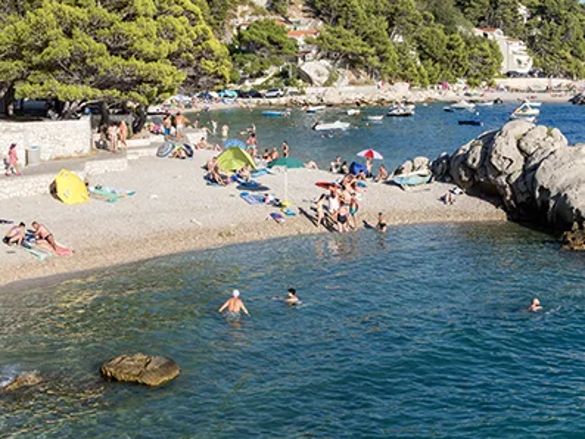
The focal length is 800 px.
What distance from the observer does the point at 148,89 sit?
4537 centimetres

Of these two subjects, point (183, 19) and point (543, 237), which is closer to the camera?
point (543, 237)

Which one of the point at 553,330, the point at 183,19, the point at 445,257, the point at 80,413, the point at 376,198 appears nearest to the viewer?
the point at 80,413

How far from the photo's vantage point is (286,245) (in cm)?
3367

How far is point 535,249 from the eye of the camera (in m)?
33.1

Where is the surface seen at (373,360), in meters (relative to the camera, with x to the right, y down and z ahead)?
(2.22, 3.81, 21.92)

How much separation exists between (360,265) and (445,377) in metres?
10.5

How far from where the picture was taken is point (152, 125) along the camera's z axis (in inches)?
2230

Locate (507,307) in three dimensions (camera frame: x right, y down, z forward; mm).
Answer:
(7064, 2876, 26103)

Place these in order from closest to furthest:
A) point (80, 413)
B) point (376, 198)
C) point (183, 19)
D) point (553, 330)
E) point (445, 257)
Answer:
point (80, 413)
point (553, 330)
point (445, 257)
point (376, 198)
point (183, 19)

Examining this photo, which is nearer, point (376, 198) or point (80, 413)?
point (80, 413)

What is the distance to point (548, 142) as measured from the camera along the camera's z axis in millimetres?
39628

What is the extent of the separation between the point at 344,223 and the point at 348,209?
75 centimetres

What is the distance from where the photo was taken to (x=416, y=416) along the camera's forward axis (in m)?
18.7

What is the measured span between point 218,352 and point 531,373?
838 centimetres

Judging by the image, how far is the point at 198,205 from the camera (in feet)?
121

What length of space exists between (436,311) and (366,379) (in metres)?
5.91

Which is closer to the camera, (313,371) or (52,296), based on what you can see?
(313,371)

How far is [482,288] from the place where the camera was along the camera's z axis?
28084 millimetres

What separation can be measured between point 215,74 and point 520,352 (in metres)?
37.8

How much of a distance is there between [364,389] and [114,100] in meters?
32.3

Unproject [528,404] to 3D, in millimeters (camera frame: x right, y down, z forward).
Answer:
(5672, 4441, 19192)

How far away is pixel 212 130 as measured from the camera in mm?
69161
